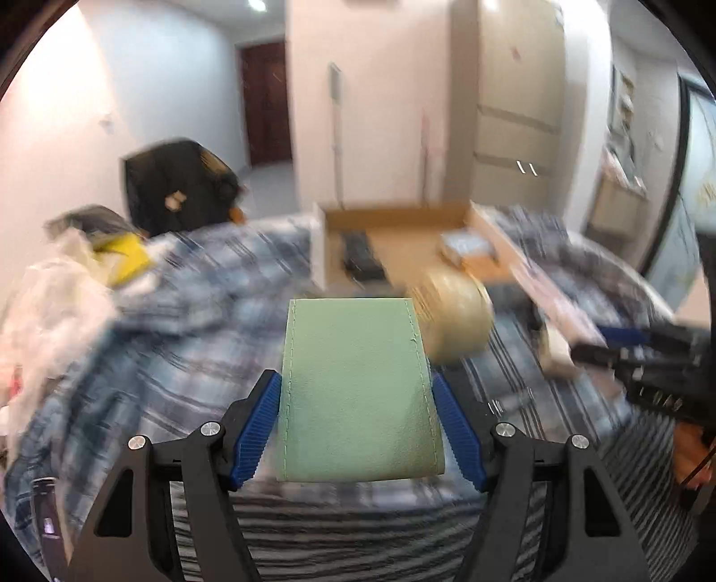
Say whether the point at x=403, y=516 is located less than 300 mm from the camera that shot this. True or false?
true

Distance, the point at x=224, y=219 to the point at x=212, y=148 in mm? Digits only.
2143

Let me know the depth of the point at x=376, y=404. (in mm) Digits only.
113

Can you tell me whether the point at x=382, y=116 or the point at x=488, y=180 is closer to the camera?
point at x=488, y=180

Find the depth of the point at x=224, y=219. (in mm) Digits only.
1325

